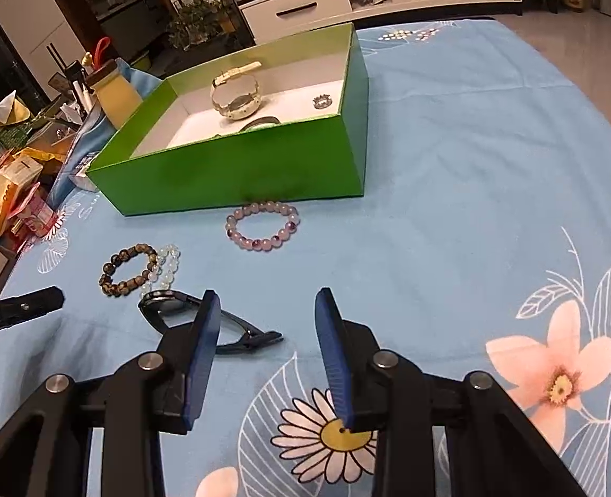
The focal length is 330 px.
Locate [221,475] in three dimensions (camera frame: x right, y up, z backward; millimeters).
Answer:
(-43, -132, -150)

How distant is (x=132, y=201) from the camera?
0.307 m

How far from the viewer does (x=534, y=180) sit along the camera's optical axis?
20.0cm

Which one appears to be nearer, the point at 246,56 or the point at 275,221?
the point at 275,221

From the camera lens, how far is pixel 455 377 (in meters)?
0.151

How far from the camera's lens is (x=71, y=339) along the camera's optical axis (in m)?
0.244

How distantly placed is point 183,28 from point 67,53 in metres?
1.304

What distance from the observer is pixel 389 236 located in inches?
8.54

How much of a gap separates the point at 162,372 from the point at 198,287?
174 mm

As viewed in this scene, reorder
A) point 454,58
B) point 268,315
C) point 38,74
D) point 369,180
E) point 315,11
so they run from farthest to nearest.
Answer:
point 38,74 → point 315,11 → point 454,58 → point 369,180 → point 268,315

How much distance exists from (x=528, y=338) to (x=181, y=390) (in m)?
0.173

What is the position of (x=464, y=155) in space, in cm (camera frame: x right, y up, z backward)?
(13.2, 7.2, -23.6)

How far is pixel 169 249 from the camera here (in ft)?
0.895

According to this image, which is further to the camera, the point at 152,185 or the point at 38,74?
the point at 38,74

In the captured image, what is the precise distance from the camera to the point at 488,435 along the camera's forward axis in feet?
0.174

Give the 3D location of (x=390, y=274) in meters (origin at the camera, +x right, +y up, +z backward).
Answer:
(0.054, -0.017, -0.200)

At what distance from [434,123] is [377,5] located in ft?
5.542

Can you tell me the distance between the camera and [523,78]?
0.269 meters

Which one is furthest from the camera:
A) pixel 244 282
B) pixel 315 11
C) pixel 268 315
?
pixel 315 11

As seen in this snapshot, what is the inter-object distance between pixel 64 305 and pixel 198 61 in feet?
5.655

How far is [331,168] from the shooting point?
0.741ft

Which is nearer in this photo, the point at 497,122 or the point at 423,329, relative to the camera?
the point at 423,329

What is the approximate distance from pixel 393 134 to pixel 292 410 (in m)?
0.238
